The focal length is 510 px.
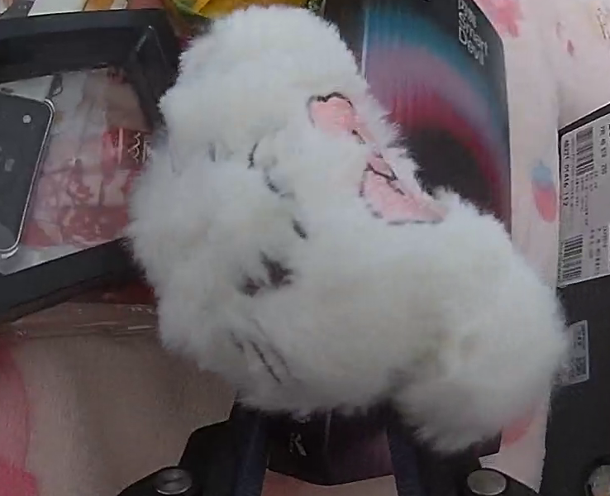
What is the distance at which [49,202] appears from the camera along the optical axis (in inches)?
4.43

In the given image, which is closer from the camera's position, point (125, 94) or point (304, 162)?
point (304, 162)

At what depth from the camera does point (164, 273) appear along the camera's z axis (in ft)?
0.27

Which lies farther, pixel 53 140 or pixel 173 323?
pixel 53 140

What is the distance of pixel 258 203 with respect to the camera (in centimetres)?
7.8

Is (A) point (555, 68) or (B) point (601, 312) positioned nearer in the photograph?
(B) point (601, 312)

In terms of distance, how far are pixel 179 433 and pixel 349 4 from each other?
0.13 metres

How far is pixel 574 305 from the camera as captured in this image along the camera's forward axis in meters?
0.21

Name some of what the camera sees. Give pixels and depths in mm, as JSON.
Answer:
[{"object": "white fluffy toy", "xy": [326, 247], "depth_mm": 73}]

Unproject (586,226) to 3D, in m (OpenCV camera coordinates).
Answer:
(0.138, -0.011, 0.223)

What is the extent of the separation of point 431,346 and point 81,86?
0.11 metres

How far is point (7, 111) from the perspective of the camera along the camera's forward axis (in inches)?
4.20

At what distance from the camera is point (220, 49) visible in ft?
0.31

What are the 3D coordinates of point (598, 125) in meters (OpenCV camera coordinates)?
(0.159, -0.068, 0.237)

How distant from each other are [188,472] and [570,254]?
212mm

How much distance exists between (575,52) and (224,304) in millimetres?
320

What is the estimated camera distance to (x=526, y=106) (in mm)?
231

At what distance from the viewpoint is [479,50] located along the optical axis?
0.17 metres
